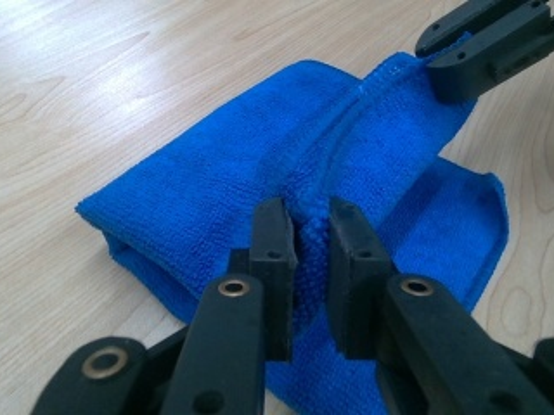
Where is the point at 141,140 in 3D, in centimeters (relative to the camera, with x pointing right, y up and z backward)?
(-7.5, 3.7, -20.5)

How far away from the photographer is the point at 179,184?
15.5cm

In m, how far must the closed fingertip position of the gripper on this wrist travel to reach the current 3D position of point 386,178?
0.032

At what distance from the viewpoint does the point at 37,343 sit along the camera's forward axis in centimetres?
13.9

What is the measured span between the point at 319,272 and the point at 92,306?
0.107m

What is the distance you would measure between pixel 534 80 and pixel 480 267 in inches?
7.35

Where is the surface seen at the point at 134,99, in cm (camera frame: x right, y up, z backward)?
(-8.7, 6.6, -22.5)

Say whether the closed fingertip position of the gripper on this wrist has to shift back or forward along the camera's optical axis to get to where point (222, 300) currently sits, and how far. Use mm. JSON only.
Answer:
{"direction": "back", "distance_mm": 51}

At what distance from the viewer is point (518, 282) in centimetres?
17.5

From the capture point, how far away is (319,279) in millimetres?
89

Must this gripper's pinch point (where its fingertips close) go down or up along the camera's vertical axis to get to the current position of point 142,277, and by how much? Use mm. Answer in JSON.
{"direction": "down", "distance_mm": 22}

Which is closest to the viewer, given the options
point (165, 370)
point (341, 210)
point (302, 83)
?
point (165, 370)

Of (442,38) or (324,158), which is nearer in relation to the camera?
(324,158)

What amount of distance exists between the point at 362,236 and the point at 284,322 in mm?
24

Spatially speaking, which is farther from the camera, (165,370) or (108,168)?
(108,168)

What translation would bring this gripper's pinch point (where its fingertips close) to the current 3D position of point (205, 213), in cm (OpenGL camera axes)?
(-3.3, 0.5, -2.6)

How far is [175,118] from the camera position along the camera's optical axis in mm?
218

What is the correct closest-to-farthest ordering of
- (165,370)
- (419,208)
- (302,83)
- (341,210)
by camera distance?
(165,370) < (341,210) < (419,208) < (302,83)

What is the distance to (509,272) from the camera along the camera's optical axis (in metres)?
0.178

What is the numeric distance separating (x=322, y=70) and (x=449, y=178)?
0.092 meters

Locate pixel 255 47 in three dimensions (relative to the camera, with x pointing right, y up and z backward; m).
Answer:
(-0.016, 0.115, -0.269)

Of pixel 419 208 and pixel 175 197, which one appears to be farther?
pixel 419 208

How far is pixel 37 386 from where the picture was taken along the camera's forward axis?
131 millimetres

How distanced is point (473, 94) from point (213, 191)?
0.107m

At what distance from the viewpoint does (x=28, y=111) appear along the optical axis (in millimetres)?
211

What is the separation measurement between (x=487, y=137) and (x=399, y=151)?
138mm

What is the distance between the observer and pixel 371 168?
0.117m
